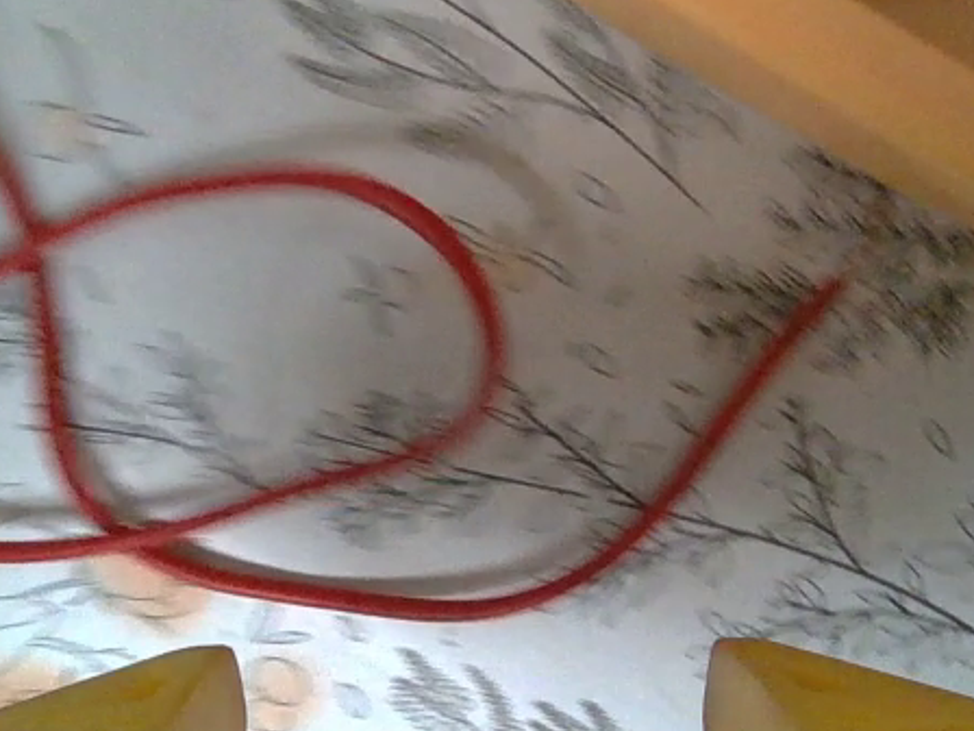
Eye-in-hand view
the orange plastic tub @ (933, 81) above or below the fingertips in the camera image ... Above.
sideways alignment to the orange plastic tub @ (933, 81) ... 1.1 inches right.
